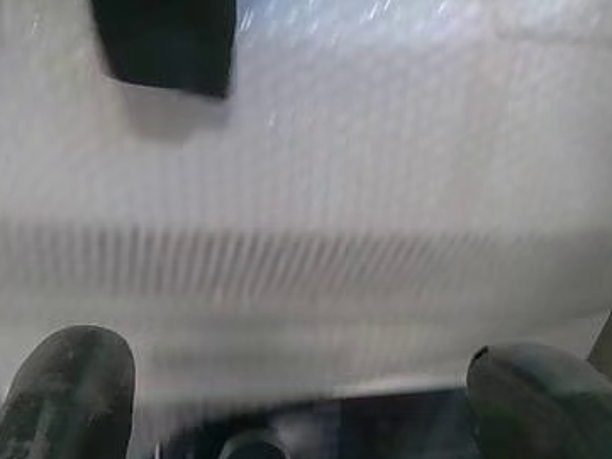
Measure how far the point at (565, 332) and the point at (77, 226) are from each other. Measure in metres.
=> 0.345 metres
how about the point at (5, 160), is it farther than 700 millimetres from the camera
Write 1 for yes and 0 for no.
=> 0
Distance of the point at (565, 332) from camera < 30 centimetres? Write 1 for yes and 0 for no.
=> 0
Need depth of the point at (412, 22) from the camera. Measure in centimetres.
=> 32.0 centimetres
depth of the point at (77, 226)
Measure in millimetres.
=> 310 millimetres
